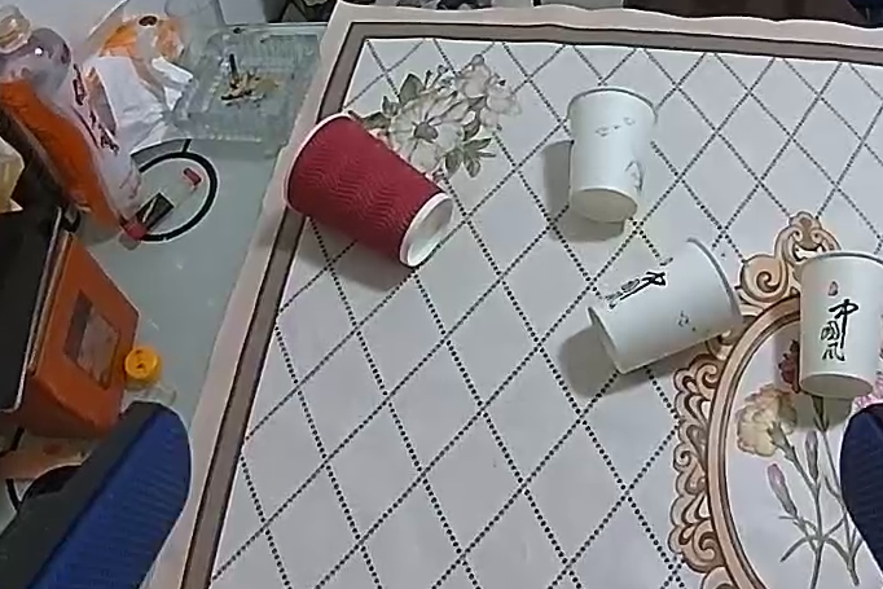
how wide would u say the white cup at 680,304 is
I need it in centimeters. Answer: 5.8
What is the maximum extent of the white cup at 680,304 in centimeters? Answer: 9.0
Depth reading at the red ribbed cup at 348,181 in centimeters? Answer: 57.5
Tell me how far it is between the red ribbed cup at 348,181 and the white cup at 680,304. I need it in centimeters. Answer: 25.2
